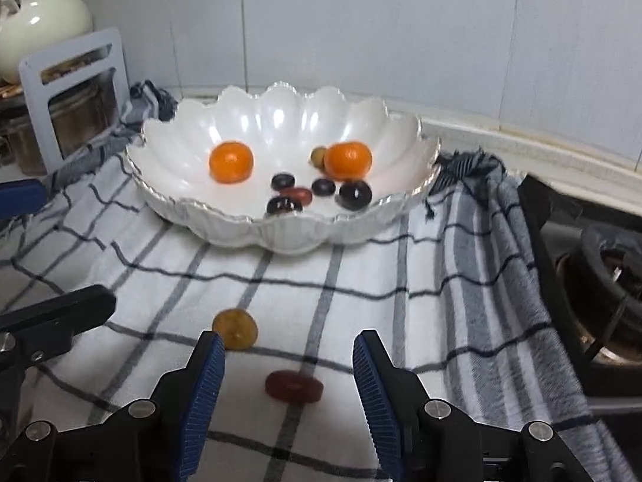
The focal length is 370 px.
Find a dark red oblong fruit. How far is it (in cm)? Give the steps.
Position in the image: (298, 388)
Edge pixels: (265, 380), (322, 394)
Apparent span = √((322 - 265)² + (394 - 380)²) = 59 px
Real span ≈ 3.2 cm
Depth = focal length · real span / apparent span = 370 · 3.2 / 59 = 20.1 cm
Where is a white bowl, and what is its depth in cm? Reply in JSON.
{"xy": [281, 123], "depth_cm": 42.3}
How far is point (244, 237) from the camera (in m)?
0.241
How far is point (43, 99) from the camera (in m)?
0.322
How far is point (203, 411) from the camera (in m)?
0.090
